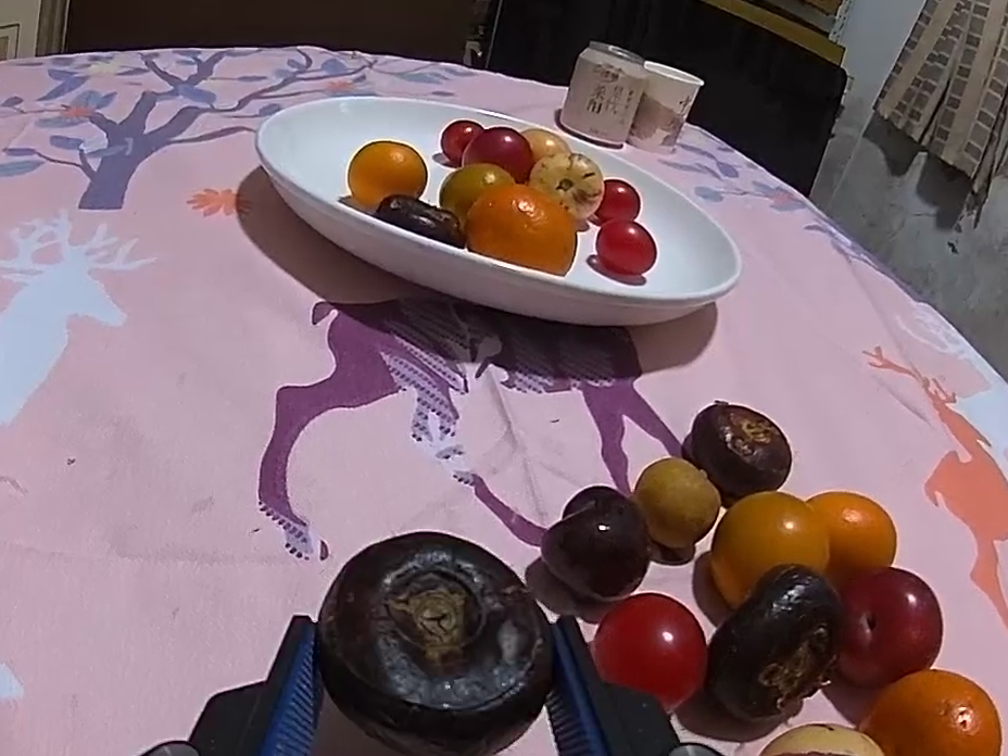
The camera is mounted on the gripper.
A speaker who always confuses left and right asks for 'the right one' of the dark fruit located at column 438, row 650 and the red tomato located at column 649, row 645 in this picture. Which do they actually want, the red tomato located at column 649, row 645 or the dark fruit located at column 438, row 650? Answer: the dark fruit
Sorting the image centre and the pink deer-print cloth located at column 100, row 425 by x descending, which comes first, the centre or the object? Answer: the centre
